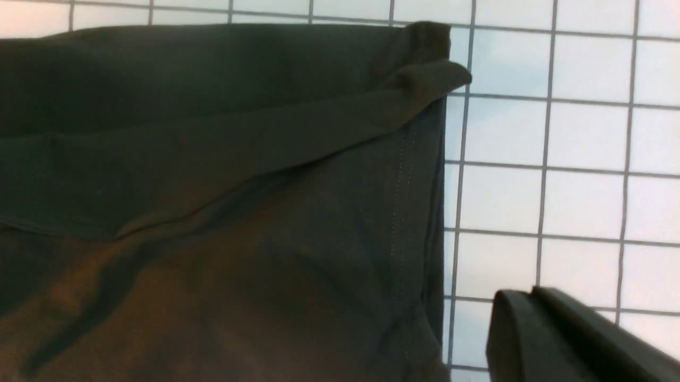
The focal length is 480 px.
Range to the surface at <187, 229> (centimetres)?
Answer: approximately 26.9 centimetres
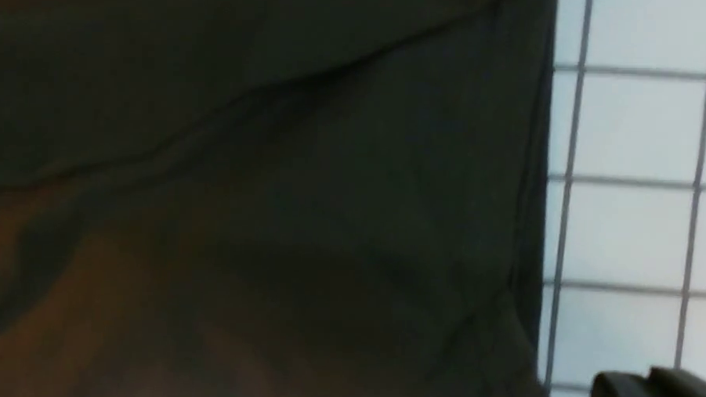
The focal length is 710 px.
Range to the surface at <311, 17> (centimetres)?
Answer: approximately 26.4 centimetres
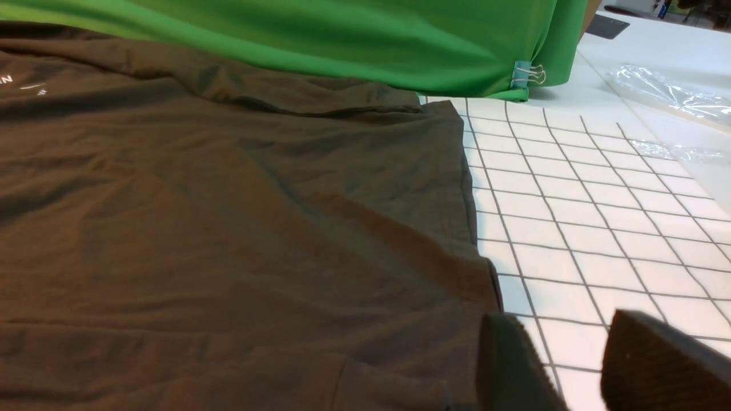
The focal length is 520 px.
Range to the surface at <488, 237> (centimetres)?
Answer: approximately 40.7 centimetres
